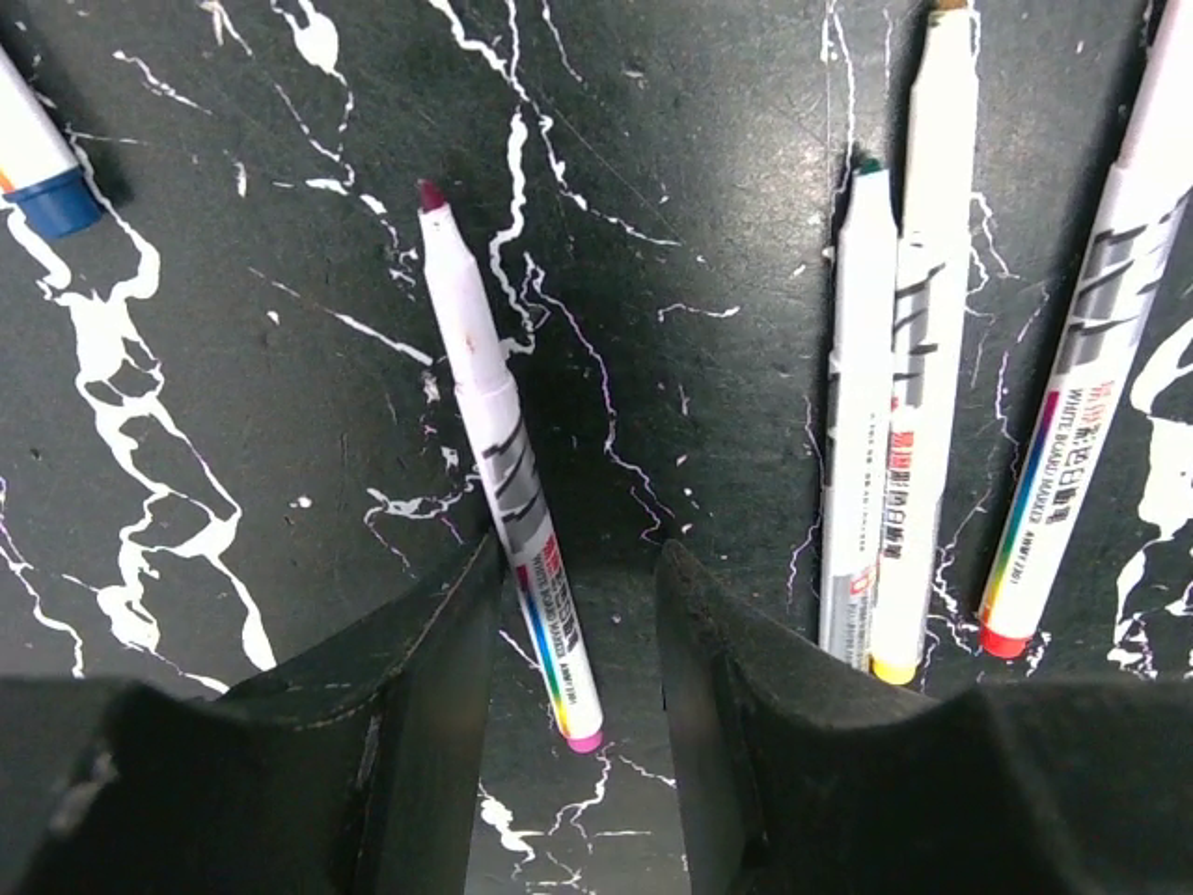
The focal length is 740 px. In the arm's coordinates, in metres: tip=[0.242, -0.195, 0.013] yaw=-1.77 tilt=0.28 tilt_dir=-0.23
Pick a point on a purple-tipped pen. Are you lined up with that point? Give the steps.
Purple-tipped pen: pixel (491, 448)
Spot straight below the gripper: (574, 545)
Error right in the image: about -0.015 m
Error up in the image: about 0.029 m
Image right, in the arm's axes = (cos(yaw), sin(yaw)) = (cos(-1.77), sin(-1.77)) = (-0.198, -0.980)
Image up, in the arm's axes = (-sin(yaw), cos(yaw)) = (0.980, -0.198)
Move = error right * image right + error up * image up = -0.015 * (-0.198, -0.980) + 0.029 * (0.980, -0.198) = (0.031, 0.009) m
Target = tip + move = (0.242, -0.195) + (0.031, 0.009) = (0.273, -0.186) m
Distance to move = sqrt(0.031^2 + 0.009^2) = 0.032 m
Lined up (within 0.02 m)? 0.032 >= 0.02, so no
